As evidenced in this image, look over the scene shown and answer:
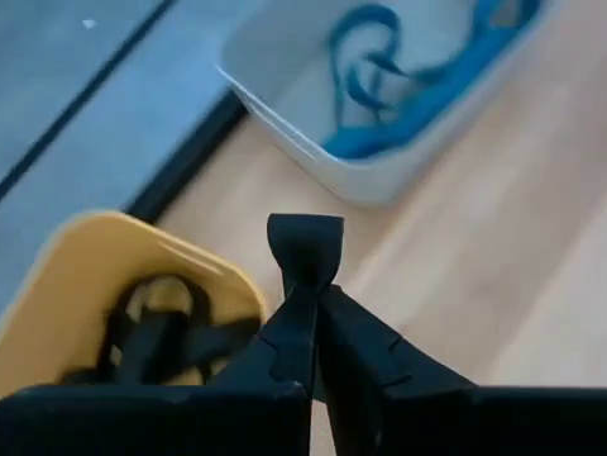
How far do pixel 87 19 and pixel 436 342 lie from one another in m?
1.980

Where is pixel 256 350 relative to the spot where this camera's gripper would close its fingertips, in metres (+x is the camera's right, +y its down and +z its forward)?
(-0.012, 0.000, -0.041)

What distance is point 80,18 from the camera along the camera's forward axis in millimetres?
1686

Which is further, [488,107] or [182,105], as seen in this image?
[182,105]

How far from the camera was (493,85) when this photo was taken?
0.252m

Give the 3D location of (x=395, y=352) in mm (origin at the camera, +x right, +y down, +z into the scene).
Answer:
(15, 21, 70)

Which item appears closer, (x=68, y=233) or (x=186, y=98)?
(x=68, y=233)

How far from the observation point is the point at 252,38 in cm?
26.7

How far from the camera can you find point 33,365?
0.230 metres

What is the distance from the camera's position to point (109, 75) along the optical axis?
4.995ft

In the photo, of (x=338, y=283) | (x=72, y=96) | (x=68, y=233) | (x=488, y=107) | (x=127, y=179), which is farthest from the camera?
(x=72, y=96)

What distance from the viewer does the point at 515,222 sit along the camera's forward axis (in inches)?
10.20

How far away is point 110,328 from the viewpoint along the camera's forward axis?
255 millimetres

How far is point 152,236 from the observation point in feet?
0.720

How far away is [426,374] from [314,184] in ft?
0.776

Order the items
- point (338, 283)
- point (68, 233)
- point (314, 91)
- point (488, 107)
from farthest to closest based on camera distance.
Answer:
point (314, 91)
point (488, 107)
point (338, 283)
point (68, 233)

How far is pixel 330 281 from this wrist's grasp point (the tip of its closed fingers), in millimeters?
7

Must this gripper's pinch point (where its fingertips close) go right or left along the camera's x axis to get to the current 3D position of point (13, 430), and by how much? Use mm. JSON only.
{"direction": "left", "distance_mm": 29}

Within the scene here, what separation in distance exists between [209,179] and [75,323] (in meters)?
0.135

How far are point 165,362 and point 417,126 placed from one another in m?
0.208

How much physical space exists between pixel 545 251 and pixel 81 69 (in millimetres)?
1799

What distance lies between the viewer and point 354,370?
0.231 ft

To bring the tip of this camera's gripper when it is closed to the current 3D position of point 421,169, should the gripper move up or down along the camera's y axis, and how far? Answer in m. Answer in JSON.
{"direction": "up", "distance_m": 0.059}

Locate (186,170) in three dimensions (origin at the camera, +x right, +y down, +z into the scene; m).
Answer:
(-0.087, -0.042, 0.299)

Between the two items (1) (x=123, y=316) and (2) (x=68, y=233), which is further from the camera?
(1) (x=123, y=316)

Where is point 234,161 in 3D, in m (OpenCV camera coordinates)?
(-0.053, -0.050, 0.310)

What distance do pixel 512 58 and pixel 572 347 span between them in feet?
0.536
